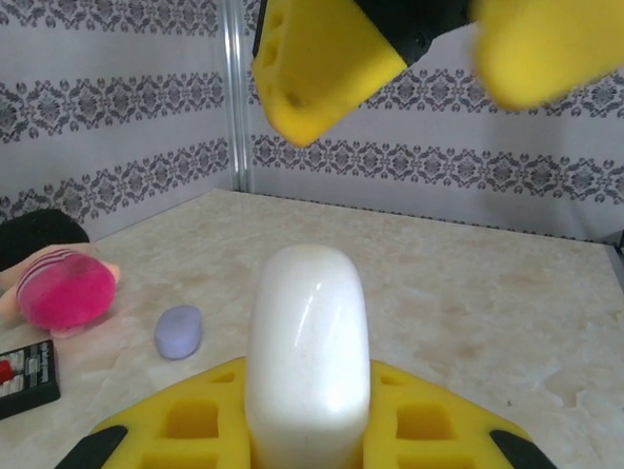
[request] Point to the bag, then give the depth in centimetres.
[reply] This photo doesn't show any bag.
